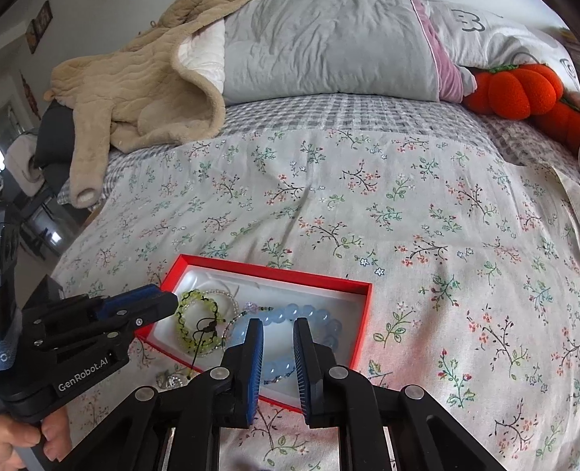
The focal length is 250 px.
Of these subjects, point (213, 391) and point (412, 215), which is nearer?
point (213, 391)

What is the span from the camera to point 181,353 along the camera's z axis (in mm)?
168

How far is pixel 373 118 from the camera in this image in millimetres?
408

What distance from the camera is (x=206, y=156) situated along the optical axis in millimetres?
438

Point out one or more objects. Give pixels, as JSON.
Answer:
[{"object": "blue bracelet", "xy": [297, 313]}]

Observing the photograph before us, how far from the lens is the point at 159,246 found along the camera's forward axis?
326 millimetres

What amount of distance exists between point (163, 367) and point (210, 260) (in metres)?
0.123

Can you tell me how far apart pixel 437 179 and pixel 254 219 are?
0.860ft

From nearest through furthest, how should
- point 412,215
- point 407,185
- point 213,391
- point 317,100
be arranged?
point 213,391, point 412,215, point 407,185, point 317,100

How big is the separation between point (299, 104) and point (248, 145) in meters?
0.232

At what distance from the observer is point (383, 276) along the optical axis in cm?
21.8

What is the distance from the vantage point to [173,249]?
314 mm

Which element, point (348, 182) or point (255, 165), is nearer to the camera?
point (348, 182)

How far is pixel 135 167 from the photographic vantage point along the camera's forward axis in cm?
53.6

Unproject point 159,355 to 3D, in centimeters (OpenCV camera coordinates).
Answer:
(-13.7, 12.3, 21.1)

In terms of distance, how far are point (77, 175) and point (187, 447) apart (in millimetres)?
917

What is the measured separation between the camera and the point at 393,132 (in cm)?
34.3

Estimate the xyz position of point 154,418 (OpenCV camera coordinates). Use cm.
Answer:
(-3.9, 5.2, 4.9)
